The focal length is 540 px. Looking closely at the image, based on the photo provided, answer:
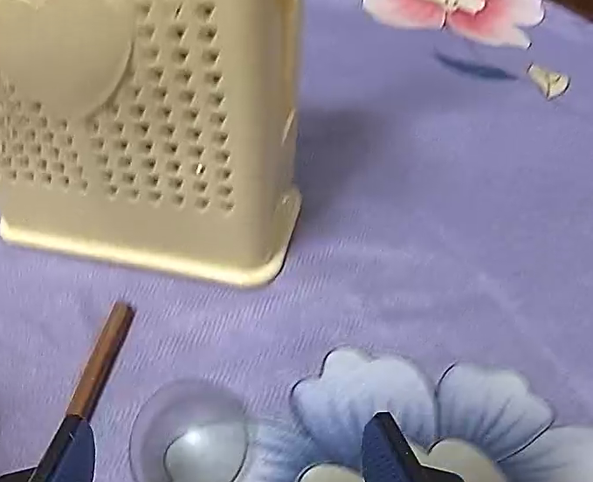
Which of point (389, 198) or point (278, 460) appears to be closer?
point (278, 460)

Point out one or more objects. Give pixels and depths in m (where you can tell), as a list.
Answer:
- clear plastic spoon (192, 440)
- cream perforated plastic utensil holder (122, 68): 0.146 m
- brown wooden chopstick (99, 361): 0.173 m
- purple flowered tablecloth (531, 208): 0.240 m

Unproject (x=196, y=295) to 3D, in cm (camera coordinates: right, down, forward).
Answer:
(-3.8, 2.1, 20.2)

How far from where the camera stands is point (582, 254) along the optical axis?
0.219m

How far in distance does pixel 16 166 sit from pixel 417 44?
286 millimetres

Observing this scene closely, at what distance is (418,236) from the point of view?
225 millimetres

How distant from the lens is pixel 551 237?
0.226 metres

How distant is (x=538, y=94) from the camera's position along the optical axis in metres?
0.317

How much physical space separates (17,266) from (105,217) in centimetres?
5.1

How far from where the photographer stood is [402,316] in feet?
0.643

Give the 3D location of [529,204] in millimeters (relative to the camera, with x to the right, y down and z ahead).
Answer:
(113, -19, 242)

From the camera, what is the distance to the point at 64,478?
3.48 inches

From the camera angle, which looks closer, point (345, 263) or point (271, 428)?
point (271, 428)

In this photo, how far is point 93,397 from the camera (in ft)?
0.544

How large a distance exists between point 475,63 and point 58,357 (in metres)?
0.319

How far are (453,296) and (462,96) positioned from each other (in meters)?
0.160

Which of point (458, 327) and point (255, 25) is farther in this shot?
point (458, 327)

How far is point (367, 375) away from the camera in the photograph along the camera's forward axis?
7.02 inches
